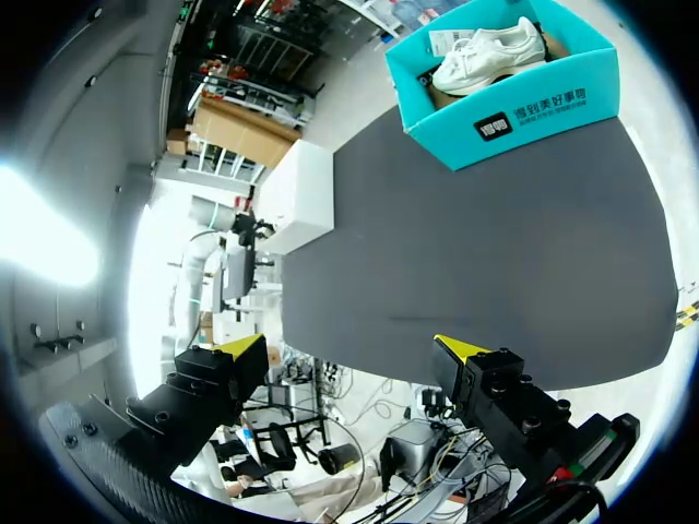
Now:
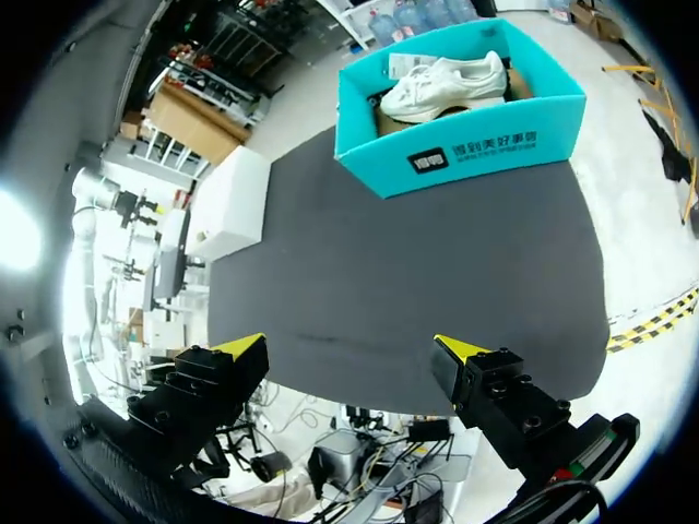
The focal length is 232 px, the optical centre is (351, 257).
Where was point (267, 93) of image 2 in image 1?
[309, 93]
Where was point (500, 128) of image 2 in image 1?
[552, 87]
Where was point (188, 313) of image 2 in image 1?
[259, 312]
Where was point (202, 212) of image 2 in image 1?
[269, 209]
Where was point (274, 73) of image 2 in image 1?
[311, 74]
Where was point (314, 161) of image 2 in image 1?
[375, 144]
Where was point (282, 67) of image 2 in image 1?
[317, 67]
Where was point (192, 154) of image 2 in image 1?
[246, 161]
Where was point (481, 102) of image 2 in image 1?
[525, 67]
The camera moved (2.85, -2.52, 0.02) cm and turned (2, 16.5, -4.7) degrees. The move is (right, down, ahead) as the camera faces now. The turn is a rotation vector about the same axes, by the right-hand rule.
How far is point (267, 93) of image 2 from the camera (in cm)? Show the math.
Match in image 1: (309, 93)
Lens distortion: too large to triangulate
Depth ≈ 289.4 cm
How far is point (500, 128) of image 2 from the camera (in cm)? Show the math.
Match in image 1: (552, 87)
Lens distortion: too large to triangulate
Depth ≈ 22.8 cm
